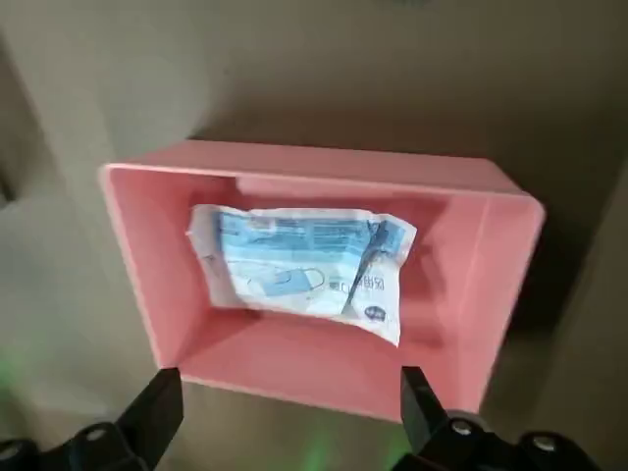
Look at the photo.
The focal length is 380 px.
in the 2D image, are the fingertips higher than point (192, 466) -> Yes.
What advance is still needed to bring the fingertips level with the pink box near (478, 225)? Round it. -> Roughly 21 centimetres.
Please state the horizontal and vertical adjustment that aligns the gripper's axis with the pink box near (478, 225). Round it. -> Move the gripper 16 centimetres to the right and 4 centimetres up.
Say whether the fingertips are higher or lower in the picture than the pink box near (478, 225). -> In the picture, the fingertips appear lower than the pink box near (478, 225).
